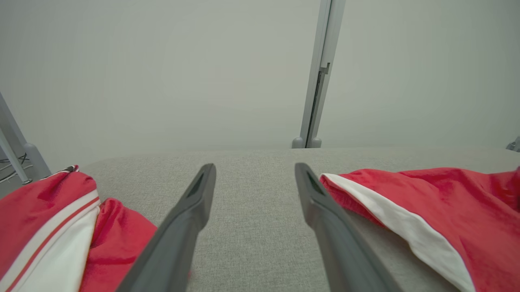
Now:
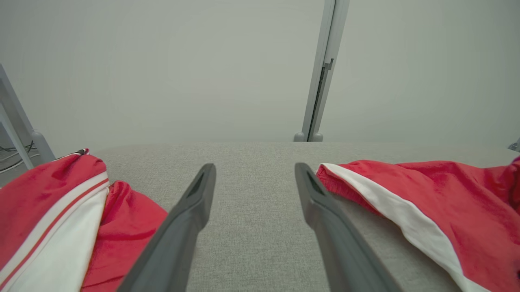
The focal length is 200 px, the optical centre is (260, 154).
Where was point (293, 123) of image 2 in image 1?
[290, 128]
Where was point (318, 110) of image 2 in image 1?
[316, 114]
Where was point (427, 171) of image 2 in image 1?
[432, 178]
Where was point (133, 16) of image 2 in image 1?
[126, 24]
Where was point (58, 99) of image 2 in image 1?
[50, 109]
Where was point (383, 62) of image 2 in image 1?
[380, 65]
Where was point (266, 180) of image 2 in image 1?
[265, 192]
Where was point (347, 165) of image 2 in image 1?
[349, 175]
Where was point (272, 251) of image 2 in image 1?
[274, 272]
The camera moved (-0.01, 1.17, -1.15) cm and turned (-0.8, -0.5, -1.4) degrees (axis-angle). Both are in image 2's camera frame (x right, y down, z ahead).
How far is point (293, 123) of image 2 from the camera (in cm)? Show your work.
Match in image 1: (290, 128)
Lens distortion: small
Corrected for the turn = (290, 128) rotated by (0.8, 0.5, 1.4) degrees = (293, 126)
Disparity in y = 126 - 123 = 3 px, too small to triangulate
Estimated depth ~ 75.2 cm
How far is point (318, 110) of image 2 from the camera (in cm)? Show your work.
Match in image 1: (316, 114)
Lens distortion: small
Corrected for the turn = (316, 114) rotated by (0.8, 0.5, 1.4) degrees = (319, 112)
Disparity in y = 112 - 110 = 2 px, too small to triangulate
Estimated depth ~ 73.5 cm
